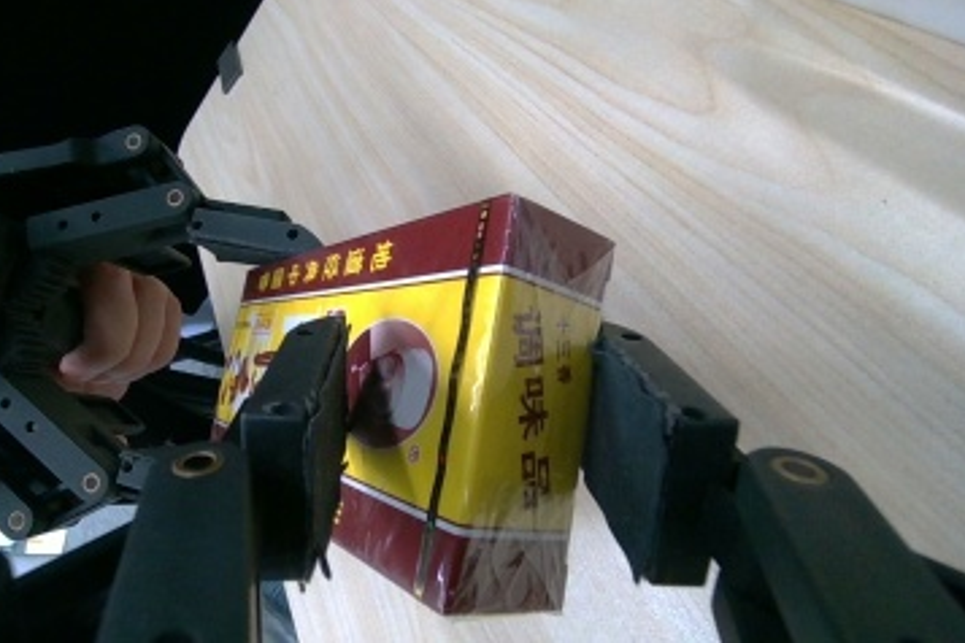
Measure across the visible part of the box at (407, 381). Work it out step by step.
Real size ≈ 5.1 cm
Edges: (380, 570), (431, 217)
Size in the image = √((431 - 380)² + (570 - 217)²) = 357 px
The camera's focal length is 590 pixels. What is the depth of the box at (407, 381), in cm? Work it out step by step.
Depth = focal length × real size / size in the image = 590 × 5.1 / 357 = 8.4 cm
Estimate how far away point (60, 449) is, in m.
0.155
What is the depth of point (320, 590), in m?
0.233
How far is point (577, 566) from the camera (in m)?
0.163
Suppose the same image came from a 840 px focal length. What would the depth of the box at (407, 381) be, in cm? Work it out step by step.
Depth = focal length × real size / size in the image = 840 × 5.1 / 357 = 12.0 cm
